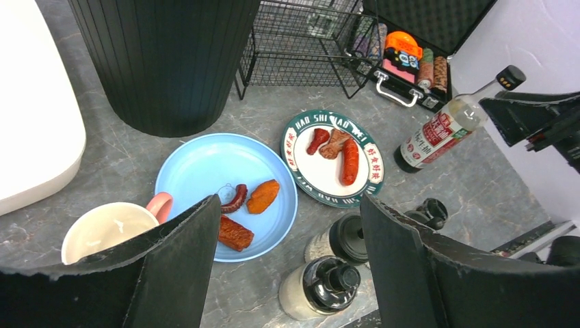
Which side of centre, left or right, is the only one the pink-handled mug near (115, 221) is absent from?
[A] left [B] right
[B]

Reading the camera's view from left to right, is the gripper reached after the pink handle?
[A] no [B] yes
[B]

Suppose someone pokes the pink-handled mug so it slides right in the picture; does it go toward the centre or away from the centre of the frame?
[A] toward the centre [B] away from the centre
[A]

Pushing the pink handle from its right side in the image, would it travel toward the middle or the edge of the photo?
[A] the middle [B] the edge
[B]

